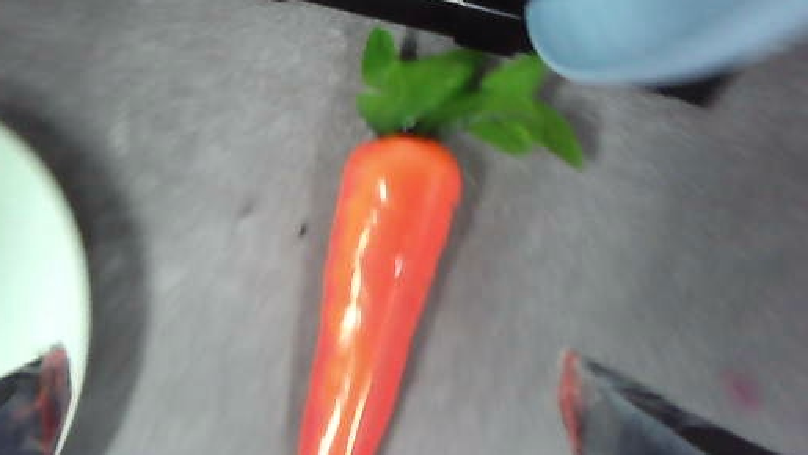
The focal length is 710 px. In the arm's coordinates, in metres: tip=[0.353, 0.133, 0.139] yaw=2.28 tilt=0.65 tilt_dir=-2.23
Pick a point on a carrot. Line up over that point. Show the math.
Carrot: at (369, 316)
Spot straight below the gripper: (360, 394)
Gap right in the picture ≈ 0.004 m
Gap up in the picture ≈ 0.024 m
Picture right, in the arm's axes = (cos(yaw), sin(yaw)) = (cos(2.28), sin(2.28)) = (-0.651, 0.759)
Picture up, in the arm's axes = (-sin(yaw), cos(yaw)) = (-0.759, -0.651)
Move = gap right × picture right + gap up × picture up = 0.004 × (-0.651, 0.759) + 0.024 × (-0.759, -0.651) = (-0.021, -0.013) m
Target = tip + move = (0.353, 0.133) + (-0.021, -0.013) = (0.332, 0.120) m
Distance to move = √((-0.021)² + (-0.013)²) = 0.025 m
Lined up already (within 0.02 m)? 0.025 ≥ 0.02, so no
